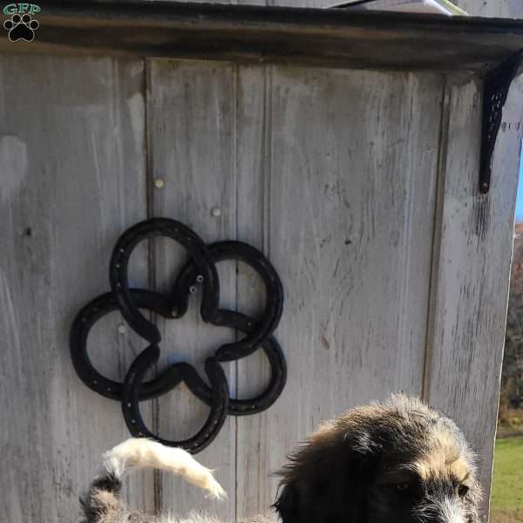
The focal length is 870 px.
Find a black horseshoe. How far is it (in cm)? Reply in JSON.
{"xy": [123, 279], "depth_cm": 120.9}
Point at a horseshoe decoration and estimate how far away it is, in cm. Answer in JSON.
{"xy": [176, 310], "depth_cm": 123.3}
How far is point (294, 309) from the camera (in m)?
1.283
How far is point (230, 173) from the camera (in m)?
1.244
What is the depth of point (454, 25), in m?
1.056
